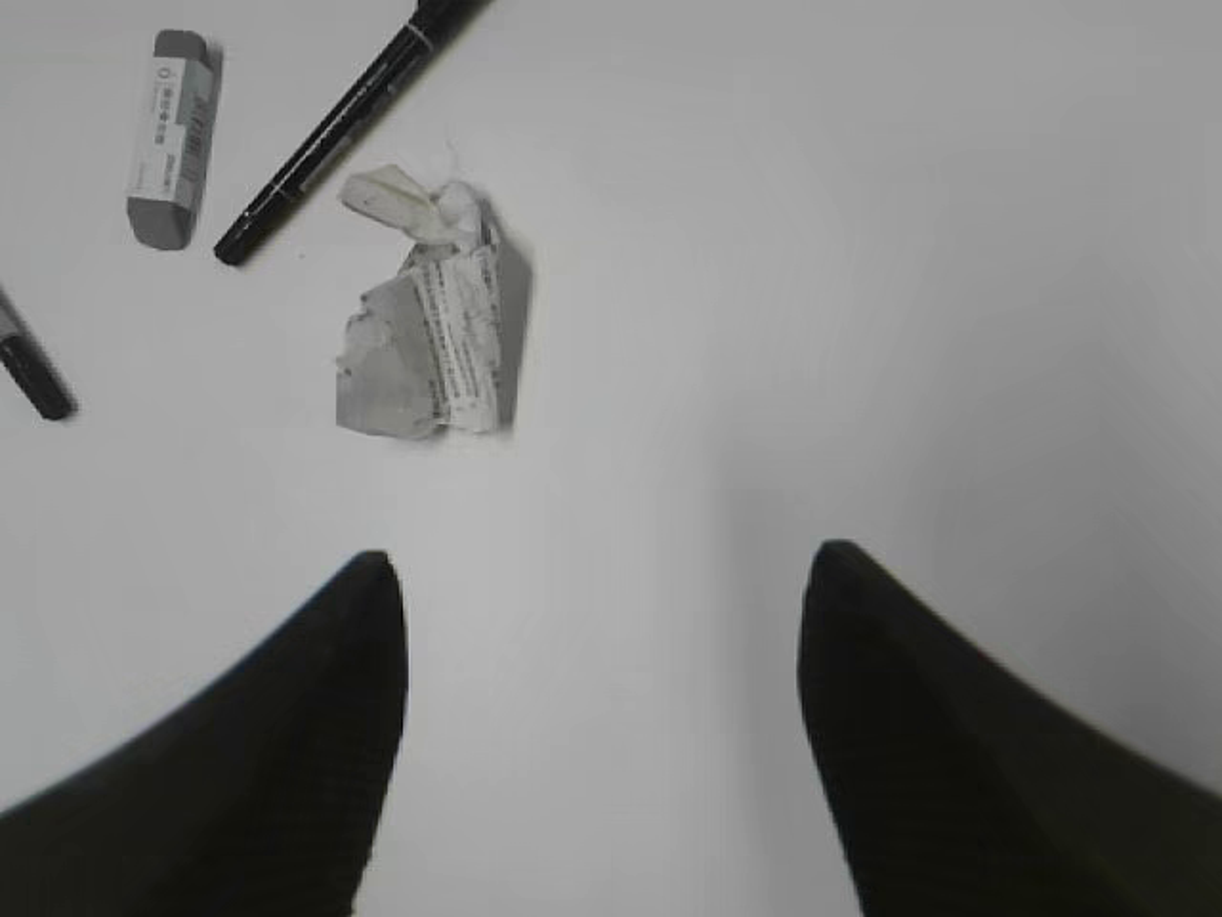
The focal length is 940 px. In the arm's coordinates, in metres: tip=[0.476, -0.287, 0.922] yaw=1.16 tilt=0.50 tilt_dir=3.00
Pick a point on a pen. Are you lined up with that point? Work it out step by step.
Pen: at (298, 167)
Going straight down, the gripper lands at: (671, 541)
Offset right in the picture ≈ -0.107 m
Offset up in the picture ≈ 0.110 m
Picture right, in the arm's axes = (cos(yaw), sin(yaw)) = (cos(1.16), sin(1.16)) = (0.399, 0.917)
Picture up, in the arm's axes = (-sin(yaw), cos(yaw)) = (-0.917, 0.399)
Move = offset right * picture right + offset up * picture up = -0.107 * (0.399, 0.917) + 0.110 * (-0.917, 0.399) = (-0.144, -0.054) m
Target = tip + move = (0.476, -0.287) + (-0.144, -0.054) = (0.332, -0.341) m
Length of the move = sqrt((-0.144)^2 + (-0.054)^2) = 0.154 m
Lined up (within 0.02 m)? 0.154 >= 0.02, so no
